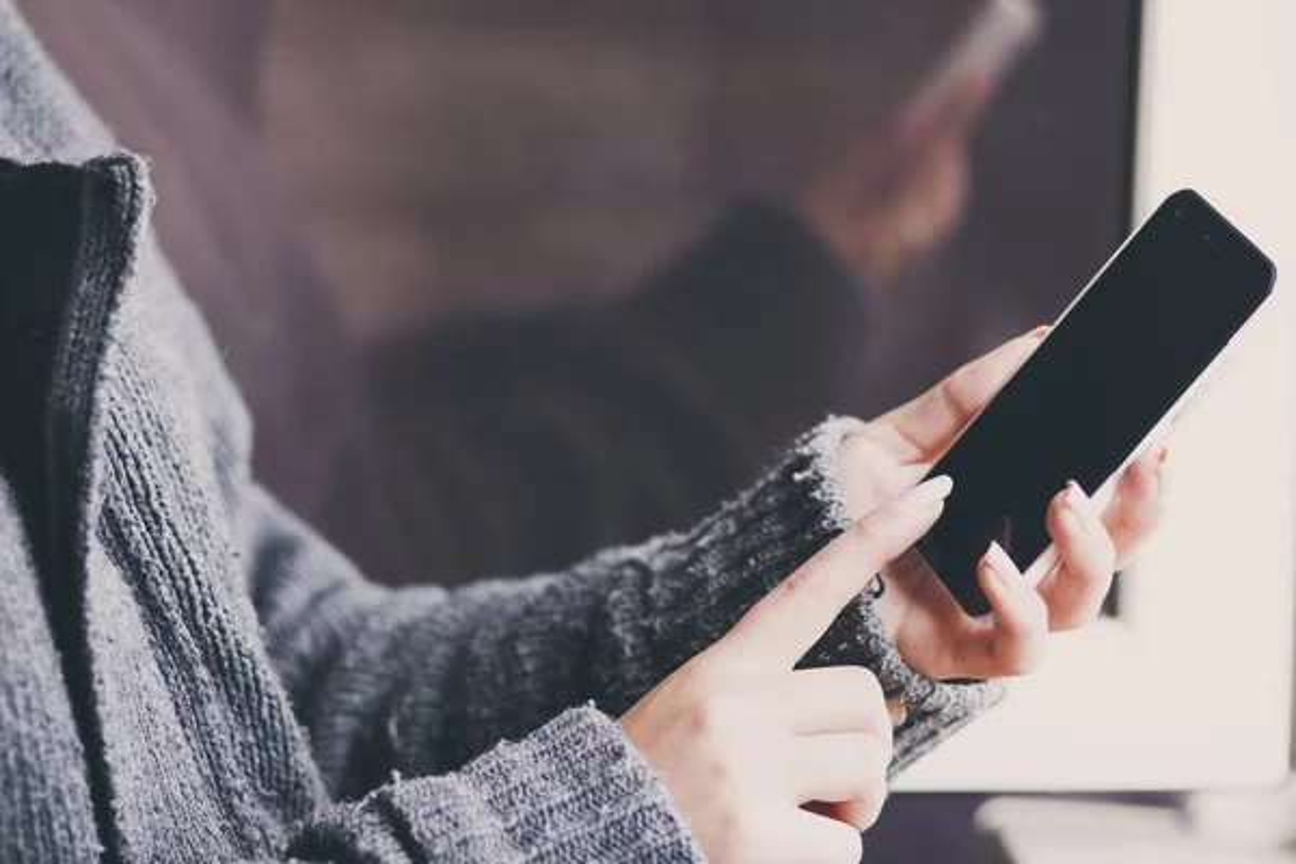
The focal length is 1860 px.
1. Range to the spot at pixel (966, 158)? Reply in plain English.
The camera is separated from the spot at pixel (966, 158) by 26.6 inches.
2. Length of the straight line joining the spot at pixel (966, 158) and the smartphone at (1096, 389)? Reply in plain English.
Going straight from the spot at pixel (966, 158) to the smartphone at (1096, 389) covers 6.7 inches.
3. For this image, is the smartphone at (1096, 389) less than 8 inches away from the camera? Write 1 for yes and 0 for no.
0
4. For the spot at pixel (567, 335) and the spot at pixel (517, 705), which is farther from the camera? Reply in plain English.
Of the spot at pixel (567, 335) and the spot at pixel (517, 705), the one with the larger depth is the spot at pixel (567, 335).
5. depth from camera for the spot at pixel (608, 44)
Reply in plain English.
The spot at pixel (608, 44) lies at roughly 26.7 inches from the camera.
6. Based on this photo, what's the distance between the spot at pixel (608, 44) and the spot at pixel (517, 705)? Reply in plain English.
Straight-line distance, the spot at pixel (608, 44) to the spot at pixel (517, 705): 9.6 inches.
